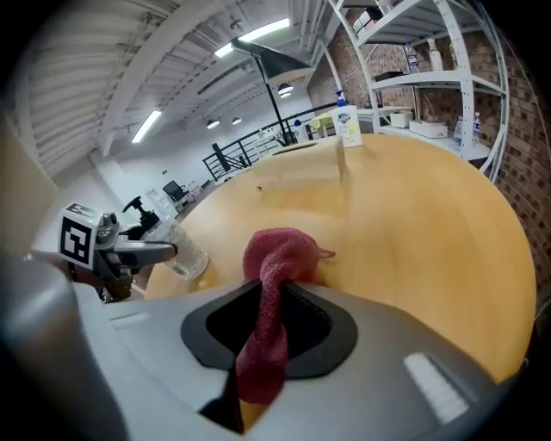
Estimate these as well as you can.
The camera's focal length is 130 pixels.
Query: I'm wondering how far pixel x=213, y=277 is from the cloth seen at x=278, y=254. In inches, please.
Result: Roughly 6.5 in.
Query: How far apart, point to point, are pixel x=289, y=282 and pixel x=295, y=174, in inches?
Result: Roughly 10.1 in.
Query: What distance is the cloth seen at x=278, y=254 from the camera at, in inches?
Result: Roughly 4.1 in.
